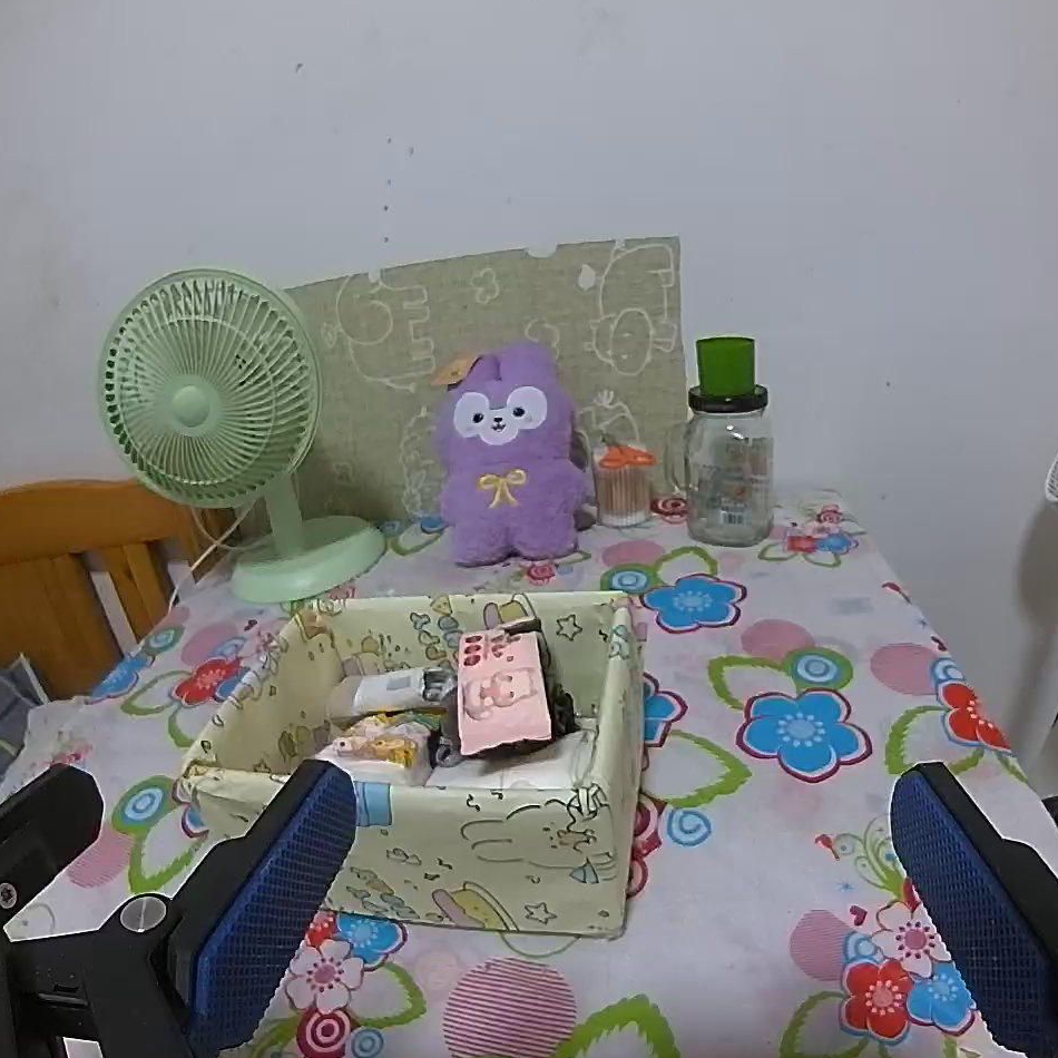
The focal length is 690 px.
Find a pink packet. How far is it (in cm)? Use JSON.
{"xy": [500, 701], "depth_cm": 28.8}
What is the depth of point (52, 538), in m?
0.720
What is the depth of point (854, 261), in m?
0.635
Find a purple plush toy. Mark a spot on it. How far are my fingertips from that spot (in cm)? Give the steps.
Where the fingertips would meet: pixel (627, 766), depth: about 12.9 cm
Purple plush toy: pixel (508, 461), depth: about 60.9 cm
Forward = object depth - fingertip depth = 60.9 - 12.9 = 48.0 cm
Right of the fingertips: about -10.3 cm
Down from the fingertips: about -14.1 cm
Straight-line distance = sqrt(forward^2 + right^2 + down^2) = sqrt(48.0^2 + (-10.3)^2 + (-14.1)^2) = 51.1 cm
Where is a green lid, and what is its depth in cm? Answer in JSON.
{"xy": [727, 365], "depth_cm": 55.7}
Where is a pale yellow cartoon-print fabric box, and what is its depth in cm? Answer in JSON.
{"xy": [472, 856], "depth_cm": 24.9}
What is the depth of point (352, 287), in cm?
64.2
